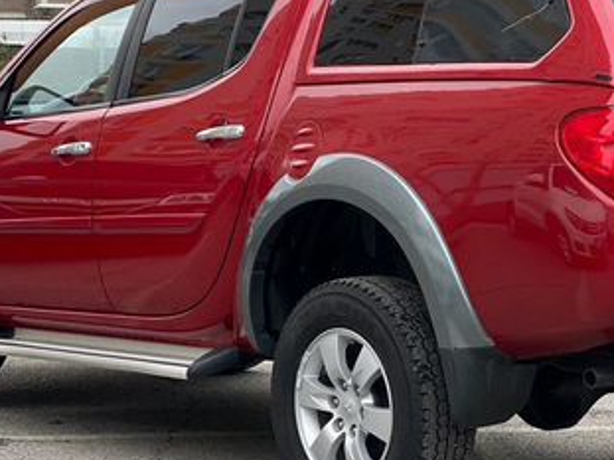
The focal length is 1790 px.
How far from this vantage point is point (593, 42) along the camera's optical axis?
5116mm

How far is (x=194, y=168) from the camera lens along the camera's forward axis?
6333 millimetres

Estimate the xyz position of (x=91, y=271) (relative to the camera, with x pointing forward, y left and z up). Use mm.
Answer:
(6786, 805, -154)

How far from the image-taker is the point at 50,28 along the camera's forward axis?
734 centimetres

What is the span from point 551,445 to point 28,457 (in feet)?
6.71

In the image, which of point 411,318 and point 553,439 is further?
point 553,439

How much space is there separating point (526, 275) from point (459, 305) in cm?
25

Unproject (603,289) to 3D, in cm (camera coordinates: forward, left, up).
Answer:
(495, -82, -17)

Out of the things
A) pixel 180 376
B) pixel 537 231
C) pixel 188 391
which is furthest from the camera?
pixel 188 391

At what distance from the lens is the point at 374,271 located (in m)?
6.14

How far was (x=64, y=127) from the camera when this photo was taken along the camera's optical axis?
22.9 feet

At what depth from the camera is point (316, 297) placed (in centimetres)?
576

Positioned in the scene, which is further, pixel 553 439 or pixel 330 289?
pixel 553 439

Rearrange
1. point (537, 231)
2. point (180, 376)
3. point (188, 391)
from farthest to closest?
point (188, 391) > point (180, 376) > point (537, 231)

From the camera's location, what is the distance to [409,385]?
17.5ft

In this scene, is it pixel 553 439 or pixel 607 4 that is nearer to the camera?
pixel 607 4

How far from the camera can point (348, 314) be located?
5619 millimetres

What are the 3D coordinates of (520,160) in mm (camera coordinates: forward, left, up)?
(5132, -615, 199)

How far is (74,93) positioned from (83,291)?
0.80 m

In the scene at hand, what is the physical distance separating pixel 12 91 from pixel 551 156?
119 inches

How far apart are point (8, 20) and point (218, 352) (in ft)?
229

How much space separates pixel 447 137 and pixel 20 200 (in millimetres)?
2320

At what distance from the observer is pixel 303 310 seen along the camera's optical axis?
19.0 feet
